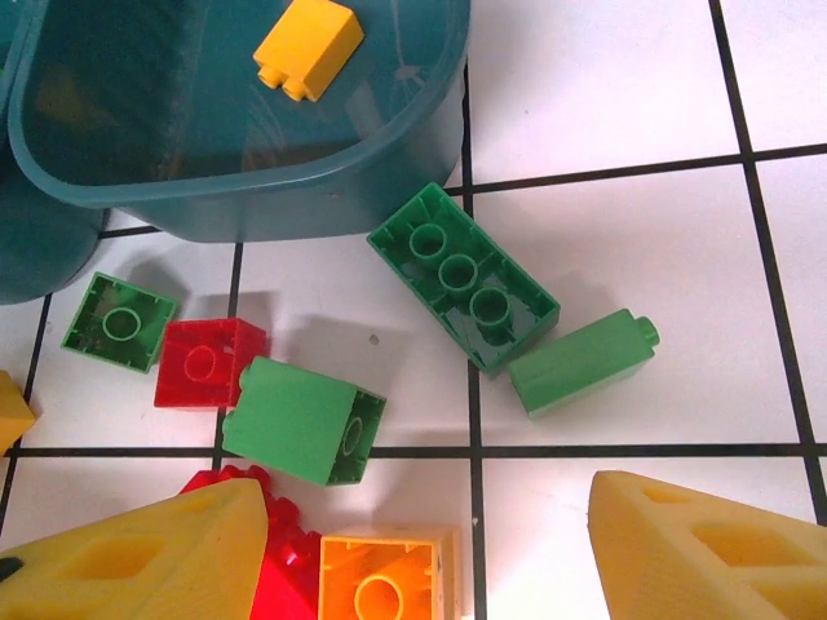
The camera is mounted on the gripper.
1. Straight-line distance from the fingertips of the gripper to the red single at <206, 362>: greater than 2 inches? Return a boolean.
True
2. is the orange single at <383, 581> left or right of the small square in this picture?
right
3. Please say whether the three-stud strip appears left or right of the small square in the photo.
right
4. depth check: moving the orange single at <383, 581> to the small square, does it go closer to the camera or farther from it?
farther
